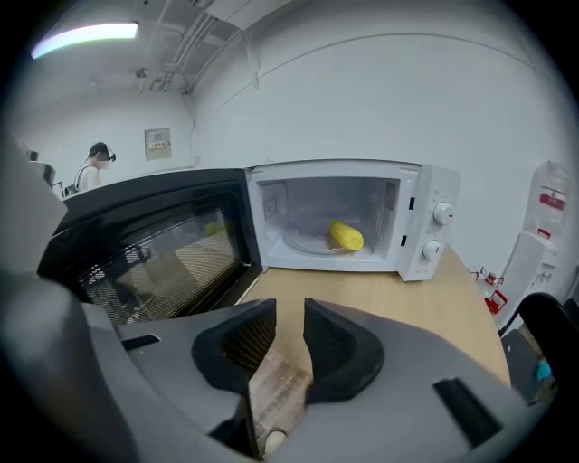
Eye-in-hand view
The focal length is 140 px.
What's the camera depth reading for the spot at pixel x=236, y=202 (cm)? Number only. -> 23.1
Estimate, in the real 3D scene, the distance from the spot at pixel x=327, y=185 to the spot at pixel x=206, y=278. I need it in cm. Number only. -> 45.3
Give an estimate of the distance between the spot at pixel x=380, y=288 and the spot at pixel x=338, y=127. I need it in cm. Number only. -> 32.5
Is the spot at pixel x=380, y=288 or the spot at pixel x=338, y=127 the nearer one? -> spot at pixel x=338, y=127
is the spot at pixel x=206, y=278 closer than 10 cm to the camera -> No
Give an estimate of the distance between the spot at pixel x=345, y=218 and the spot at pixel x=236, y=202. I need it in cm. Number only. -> 40.8
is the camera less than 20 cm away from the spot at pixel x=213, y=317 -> Yes
